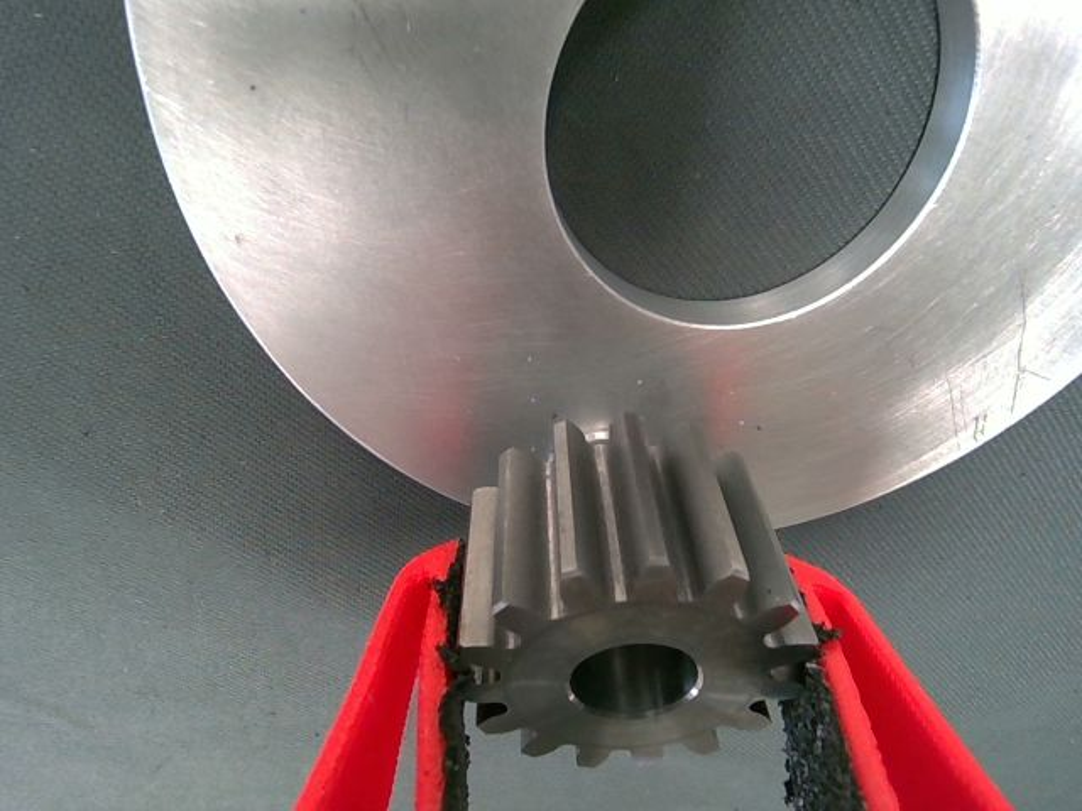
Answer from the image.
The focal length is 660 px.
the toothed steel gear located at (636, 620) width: 0.037 m
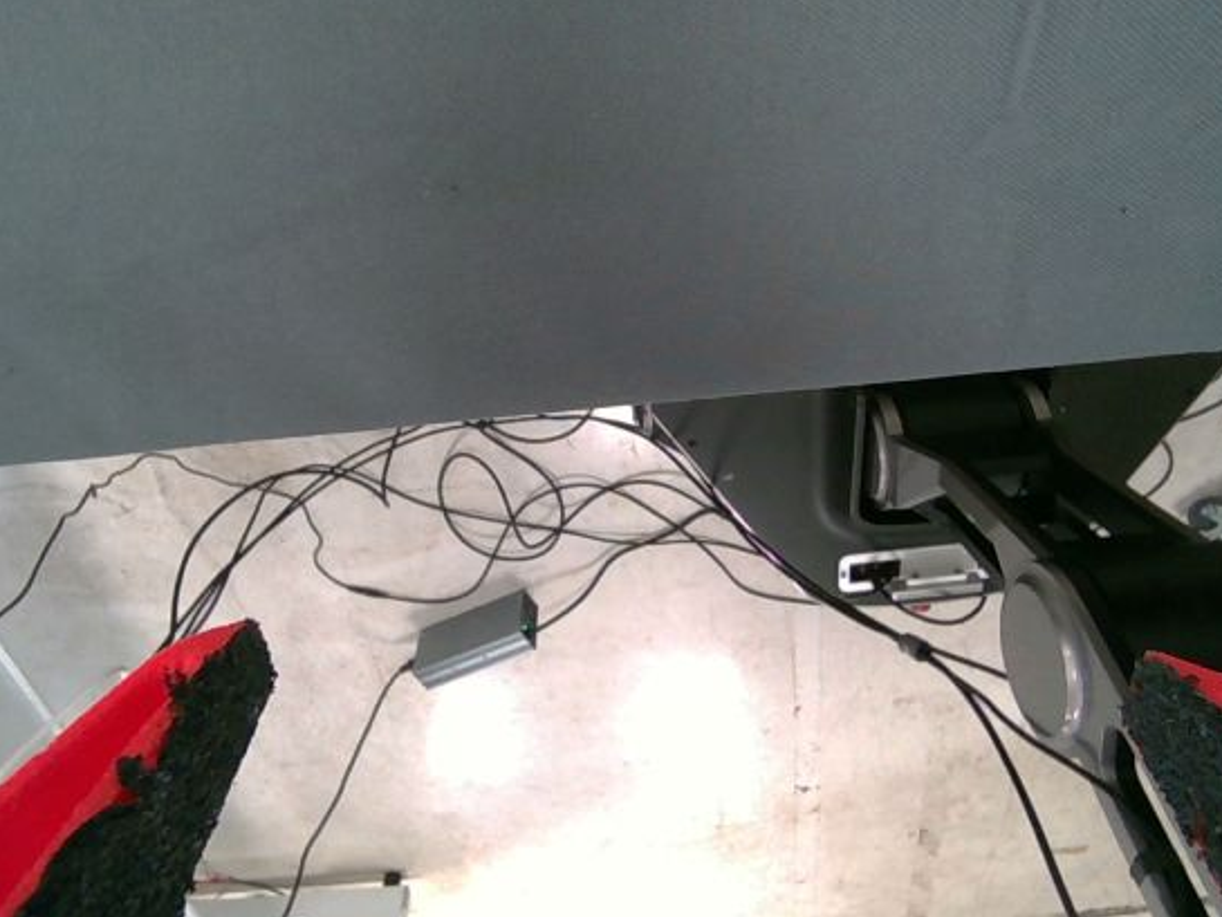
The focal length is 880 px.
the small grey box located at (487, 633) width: 0.104 m
